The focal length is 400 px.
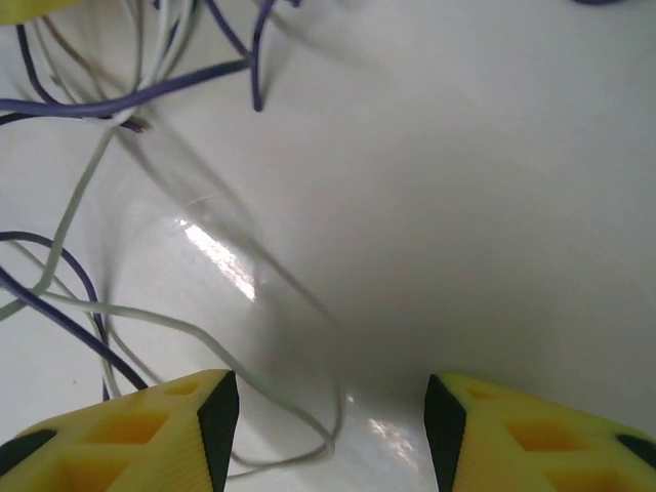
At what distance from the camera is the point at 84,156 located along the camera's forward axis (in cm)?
10.7

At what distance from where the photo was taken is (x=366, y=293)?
3.68 inches

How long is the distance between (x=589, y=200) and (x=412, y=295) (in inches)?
1.59

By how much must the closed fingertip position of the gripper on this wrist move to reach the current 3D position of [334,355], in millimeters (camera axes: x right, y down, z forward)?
(1, -7, 4)

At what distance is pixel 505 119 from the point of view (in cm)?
8.1

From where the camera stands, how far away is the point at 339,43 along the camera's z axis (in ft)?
0.283

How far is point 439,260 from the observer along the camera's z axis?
88mm

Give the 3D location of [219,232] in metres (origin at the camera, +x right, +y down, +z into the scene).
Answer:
(-0.026, -0.003, 0.100)

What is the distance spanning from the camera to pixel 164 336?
4.30 inches

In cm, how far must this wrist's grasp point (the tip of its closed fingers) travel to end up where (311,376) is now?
0.8

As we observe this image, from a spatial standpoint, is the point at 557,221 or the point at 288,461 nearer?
the point at 557,221

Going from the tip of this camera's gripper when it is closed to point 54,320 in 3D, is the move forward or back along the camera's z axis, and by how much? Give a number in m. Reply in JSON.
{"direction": "forward", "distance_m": 0.020}

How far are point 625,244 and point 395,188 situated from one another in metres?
0.047

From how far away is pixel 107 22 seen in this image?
0.099 metres

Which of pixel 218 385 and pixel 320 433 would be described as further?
pixel 320 433

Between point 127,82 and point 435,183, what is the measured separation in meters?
0.079

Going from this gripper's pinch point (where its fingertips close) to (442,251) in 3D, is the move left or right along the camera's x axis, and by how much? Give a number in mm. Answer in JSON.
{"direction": "right", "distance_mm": 24}

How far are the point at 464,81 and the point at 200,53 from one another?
60 millimetres

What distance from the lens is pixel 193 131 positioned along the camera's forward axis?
98mm

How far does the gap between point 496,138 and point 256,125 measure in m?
0.053

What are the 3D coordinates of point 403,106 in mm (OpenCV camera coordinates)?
(16, -30, 85)

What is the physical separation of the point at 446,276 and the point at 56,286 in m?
0.108

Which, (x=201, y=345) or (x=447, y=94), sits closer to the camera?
(x=447, y=94)

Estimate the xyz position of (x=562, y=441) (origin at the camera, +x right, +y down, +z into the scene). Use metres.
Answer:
(0.039, 0.032, 0.066)

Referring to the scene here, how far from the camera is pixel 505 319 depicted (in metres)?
0.087
